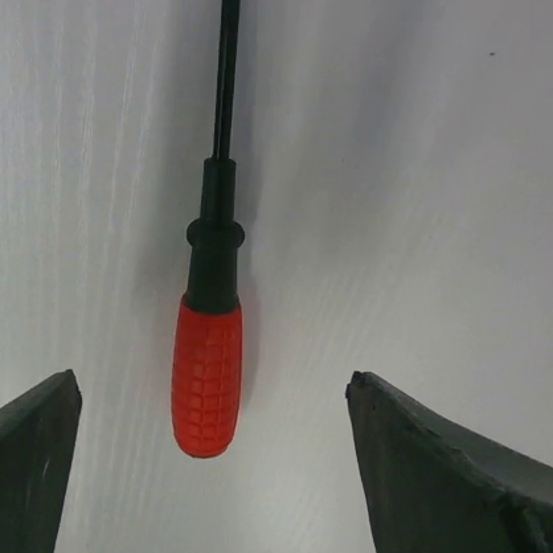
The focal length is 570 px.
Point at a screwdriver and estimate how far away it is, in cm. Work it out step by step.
Pixel: (208, 327)
Edges: (188, 227), (242, 230)
Apparent span = sqrt((242 - 188)^2 + (230 - 227)^2) = 54 px
Physical span: about 1.6 cm
Distance = focal length * physical span / apparent span = 570 * 1.6 / 54 = 16.9 cm
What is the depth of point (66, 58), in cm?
14.6
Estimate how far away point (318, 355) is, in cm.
20.5
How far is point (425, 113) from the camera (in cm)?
16.1
